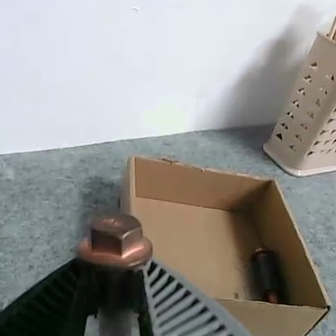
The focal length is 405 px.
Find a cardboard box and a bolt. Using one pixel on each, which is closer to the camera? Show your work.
Cardboard box: at (196, 182), depth ≈ 41.0 cm
Bolt: at (116, 241), depth ≈ 10.9 cm
Compare the depths: 10.9 < 41.0
Answer: bolt
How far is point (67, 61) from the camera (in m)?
0.401
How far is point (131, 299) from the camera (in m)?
0.113
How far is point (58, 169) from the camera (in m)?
0.428
